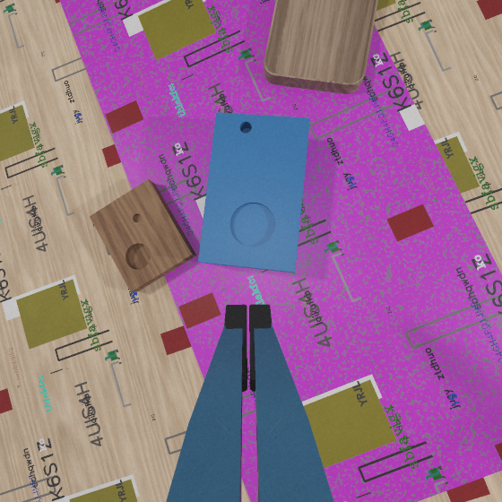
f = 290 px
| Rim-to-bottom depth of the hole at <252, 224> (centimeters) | 0.3 cm |
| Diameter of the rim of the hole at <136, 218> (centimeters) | 0.9 cm |
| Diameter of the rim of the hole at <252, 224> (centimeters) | 3.9 cm |
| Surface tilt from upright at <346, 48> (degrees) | 90 deg |
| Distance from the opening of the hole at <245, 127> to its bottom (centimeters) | 1.2 cm |
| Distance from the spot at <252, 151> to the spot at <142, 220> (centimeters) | 12.6 cm |
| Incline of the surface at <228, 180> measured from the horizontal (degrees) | 0 deg |
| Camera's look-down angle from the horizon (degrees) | 84 deg |
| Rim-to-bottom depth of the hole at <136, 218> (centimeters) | 0.4 cm |
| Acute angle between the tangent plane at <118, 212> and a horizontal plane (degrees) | 0 deg |
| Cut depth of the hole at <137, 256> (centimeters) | 0.8 cm |
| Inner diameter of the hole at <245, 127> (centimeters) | 1.1 cm |
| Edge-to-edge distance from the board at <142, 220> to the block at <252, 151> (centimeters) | 1.3 cm |
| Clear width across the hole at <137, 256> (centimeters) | 2.6 cm |
